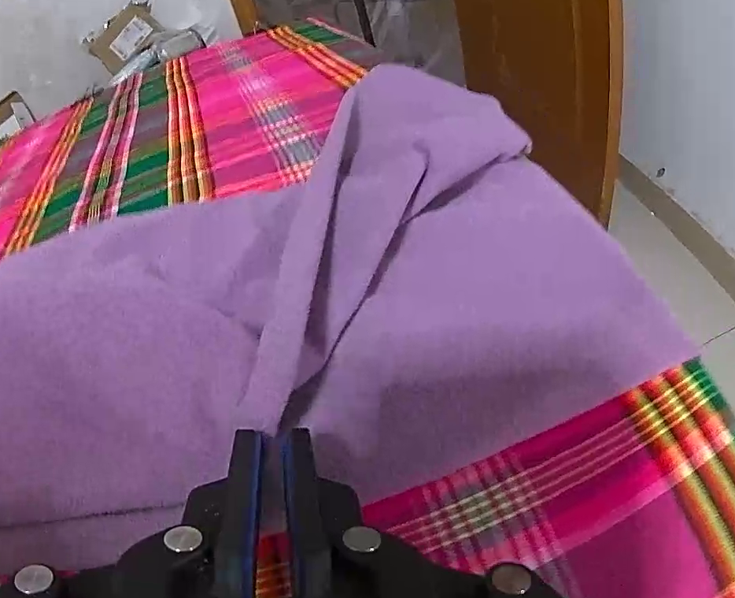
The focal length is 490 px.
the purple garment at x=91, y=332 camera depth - 16.1 cm.
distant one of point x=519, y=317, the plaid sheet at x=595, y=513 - Point x=519, y=317.
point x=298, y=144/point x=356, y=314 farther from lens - Point x=298, y=144.
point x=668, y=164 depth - 114.1 cm.
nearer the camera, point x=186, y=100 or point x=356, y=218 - Point x=356, y=218.
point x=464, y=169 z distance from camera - 22.0 cm.
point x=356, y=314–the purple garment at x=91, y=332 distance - 10.0 cm.
